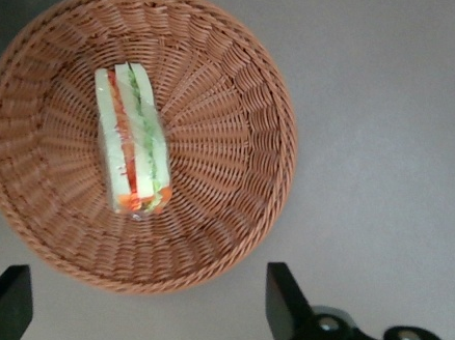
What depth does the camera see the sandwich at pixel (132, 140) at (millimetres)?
~326 millimetres

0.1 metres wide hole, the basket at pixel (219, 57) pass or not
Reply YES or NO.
NO

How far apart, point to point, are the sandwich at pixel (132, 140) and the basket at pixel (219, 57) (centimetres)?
~12.5 centimetres

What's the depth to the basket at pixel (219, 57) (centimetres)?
~38.9 centimetres

